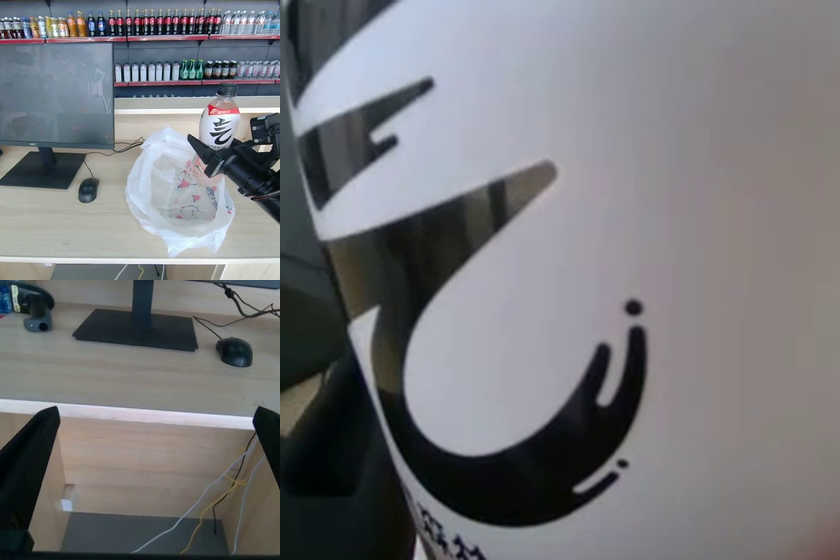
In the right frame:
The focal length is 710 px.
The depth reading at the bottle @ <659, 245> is 5.6 cm.
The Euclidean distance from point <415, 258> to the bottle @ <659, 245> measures 2.2 cm.
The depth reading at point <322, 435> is 8.5 cm.
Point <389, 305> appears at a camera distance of 6.7 cm.
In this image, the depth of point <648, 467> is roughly 6.5 cm.
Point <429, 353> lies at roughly 6.6 cm from the camera.
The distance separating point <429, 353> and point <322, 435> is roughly 2.8 cm.
